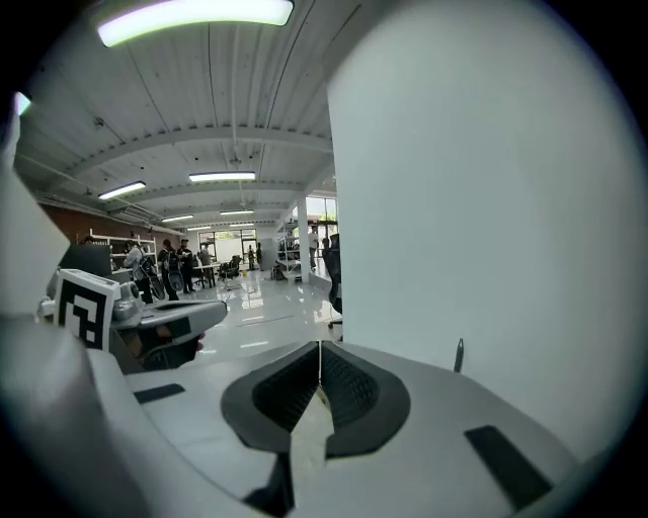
Depth-wise, of pixel column 393, row 324 and pixel column 317, row 125, the nearer is pixel column 393, row 324.
From where the picture was taken, pixel column 254, row 158 is about 2.7 m away.
Of the pair pixel column 407, row 142 and pixel column 275, row 220, the one farther out is pixel column 275, row 220.
In camera coordinates, pixel column 207, row 159 has a depth of 2.3 m.
The z-distance from the camera to pixel column 242, row 239 is 4.8 m.
